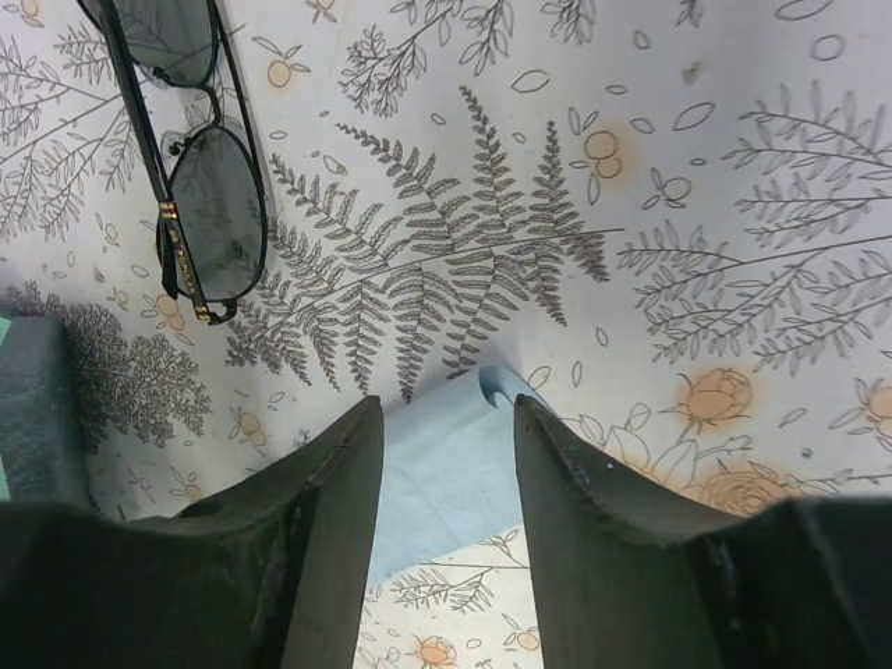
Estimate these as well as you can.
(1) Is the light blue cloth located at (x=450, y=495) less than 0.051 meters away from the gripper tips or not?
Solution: No.
